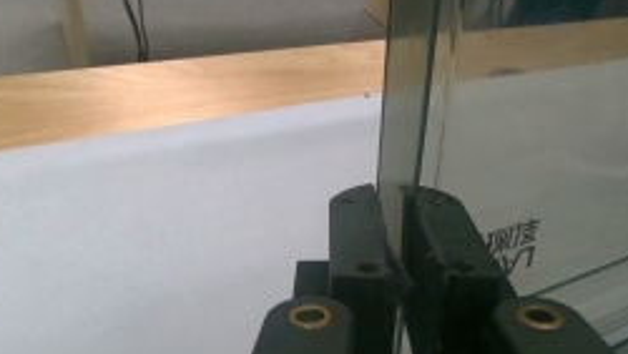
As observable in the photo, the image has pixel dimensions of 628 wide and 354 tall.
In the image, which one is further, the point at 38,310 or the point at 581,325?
the point at 38,310

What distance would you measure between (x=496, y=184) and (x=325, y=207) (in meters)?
0.10

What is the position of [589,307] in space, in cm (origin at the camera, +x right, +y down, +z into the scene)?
(9.2, 4.4, 17.5)

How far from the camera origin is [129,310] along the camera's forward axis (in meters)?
0.17

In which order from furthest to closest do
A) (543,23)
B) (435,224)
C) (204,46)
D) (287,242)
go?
(204,46) > (287,242) > (543,23) > (435,224)

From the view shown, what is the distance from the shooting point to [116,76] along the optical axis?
33.0 cm

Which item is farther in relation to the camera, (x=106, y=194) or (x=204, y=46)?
(x=204, y=46)

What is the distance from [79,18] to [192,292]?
1391 millimetres

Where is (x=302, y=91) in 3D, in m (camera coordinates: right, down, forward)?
(-0.007, -0.053, 0.346)

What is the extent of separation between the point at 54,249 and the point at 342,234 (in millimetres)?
138

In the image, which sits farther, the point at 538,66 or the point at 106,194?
the point at 106,194

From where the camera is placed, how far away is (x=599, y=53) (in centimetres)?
13.3

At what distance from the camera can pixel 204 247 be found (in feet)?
0.66

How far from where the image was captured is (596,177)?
159 mm

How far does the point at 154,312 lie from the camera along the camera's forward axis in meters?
0.17

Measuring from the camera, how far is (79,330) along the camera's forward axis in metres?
0.17

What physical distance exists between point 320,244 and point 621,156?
10.7 centimetres

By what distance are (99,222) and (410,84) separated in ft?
0.48

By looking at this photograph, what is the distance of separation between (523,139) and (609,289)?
0.274 ft

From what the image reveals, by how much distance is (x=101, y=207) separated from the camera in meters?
0.21

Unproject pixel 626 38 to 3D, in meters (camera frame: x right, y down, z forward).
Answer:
(0.079, -0.035, 0.137)

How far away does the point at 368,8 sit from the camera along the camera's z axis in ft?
7.31

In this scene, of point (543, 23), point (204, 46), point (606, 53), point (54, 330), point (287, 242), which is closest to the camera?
point (543, 23)
